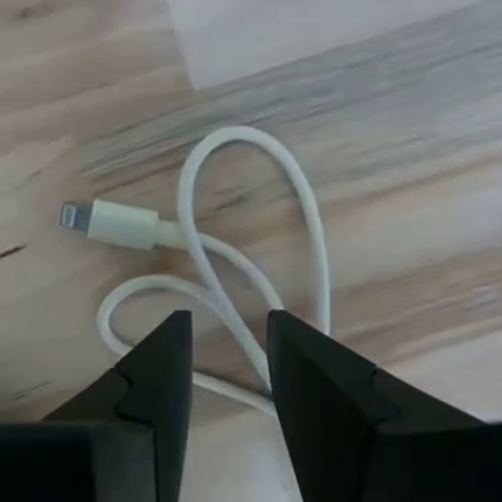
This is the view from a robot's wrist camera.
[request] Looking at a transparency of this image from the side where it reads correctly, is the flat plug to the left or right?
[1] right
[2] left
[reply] [2]
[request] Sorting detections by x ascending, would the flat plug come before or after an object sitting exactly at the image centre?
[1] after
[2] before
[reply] [2]
